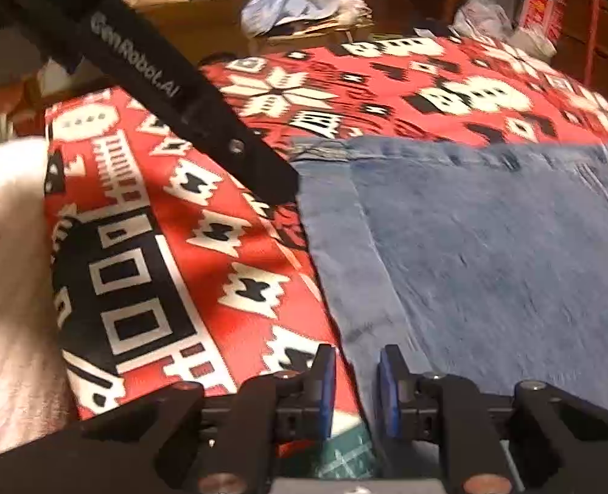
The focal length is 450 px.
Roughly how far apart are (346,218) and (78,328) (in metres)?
0.140

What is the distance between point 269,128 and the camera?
0.976 ft

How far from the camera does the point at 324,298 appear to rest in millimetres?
195

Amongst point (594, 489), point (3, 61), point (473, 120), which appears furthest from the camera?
point (473, 120)

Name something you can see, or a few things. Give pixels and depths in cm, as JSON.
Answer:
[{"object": "shorts", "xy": [555, 283], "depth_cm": 19.5}]

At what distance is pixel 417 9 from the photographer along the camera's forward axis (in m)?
2.141

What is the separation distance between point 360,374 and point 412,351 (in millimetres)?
24

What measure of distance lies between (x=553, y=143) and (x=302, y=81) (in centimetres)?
20.5

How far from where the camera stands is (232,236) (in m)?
0.220

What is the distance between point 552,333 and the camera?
17.4cm

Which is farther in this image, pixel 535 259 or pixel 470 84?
pixel 470 84

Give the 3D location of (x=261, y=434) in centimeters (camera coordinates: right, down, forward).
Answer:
(-0.8, 3.2, 7.2)

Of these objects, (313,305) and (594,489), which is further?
(313,305)

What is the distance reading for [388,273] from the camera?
20.2 cm

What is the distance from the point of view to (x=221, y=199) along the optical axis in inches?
9.45

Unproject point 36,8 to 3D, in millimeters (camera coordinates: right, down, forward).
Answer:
(-70, -60, 88)

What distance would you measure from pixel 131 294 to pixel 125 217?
0.055 meters

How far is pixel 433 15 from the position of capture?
196.1 centimetres
